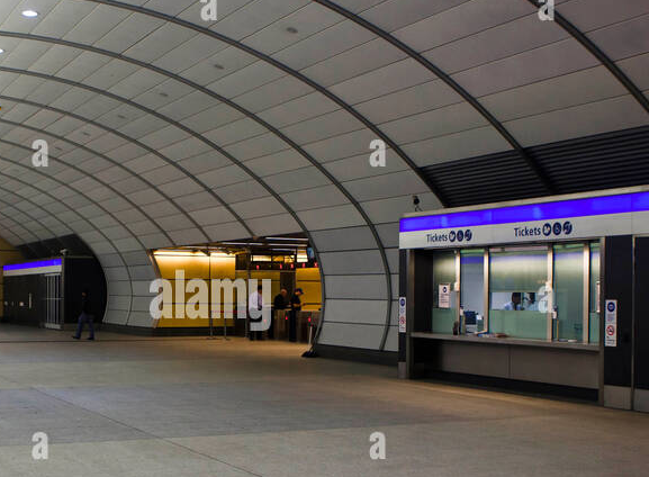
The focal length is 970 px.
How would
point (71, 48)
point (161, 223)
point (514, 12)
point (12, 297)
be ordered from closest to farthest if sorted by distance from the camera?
1. point (514, 12)
2. point (71, 48)
3. point (161, 223)
4. point (12, 297)

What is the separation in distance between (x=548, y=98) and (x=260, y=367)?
10.1 meters

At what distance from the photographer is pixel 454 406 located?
16401 millimetres

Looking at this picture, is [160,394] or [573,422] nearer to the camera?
[573,422]

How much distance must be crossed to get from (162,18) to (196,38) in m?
1.06

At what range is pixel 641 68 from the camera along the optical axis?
55.1 feet

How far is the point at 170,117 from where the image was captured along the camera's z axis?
2765cm

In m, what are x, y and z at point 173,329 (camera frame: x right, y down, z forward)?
(-6.48, 3.87, 40.98)

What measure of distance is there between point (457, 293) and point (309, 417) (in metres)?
7.00

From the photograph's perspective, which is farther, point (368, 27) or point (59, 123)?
point (59, 123)

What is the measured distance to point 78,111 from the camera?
2923 centimetres

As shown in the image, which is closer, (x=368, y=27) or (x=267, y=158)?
(x=368, y=27)

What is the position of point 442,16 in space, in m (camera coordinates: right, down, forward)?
(2.00, -3.81, 17.75)

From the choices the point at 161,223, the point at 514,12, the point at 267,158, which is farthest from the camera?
the point at 161,223

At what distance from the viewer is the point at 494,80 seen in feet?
62.3

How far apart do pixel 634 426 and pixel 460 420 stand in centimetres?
240

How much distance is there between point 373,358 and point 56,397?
12156mm

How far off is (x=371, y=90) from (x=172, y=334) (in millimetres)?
22025

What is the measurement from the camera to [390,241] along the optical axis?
1058 inches

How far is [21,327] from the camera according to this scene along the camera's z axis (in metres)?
50.5

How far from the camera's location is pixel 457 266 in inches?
815

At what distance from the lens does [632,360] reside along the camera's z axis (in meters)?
16.1

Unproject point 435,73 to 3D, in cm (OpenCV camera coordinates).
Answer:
(211, -316, 1971)
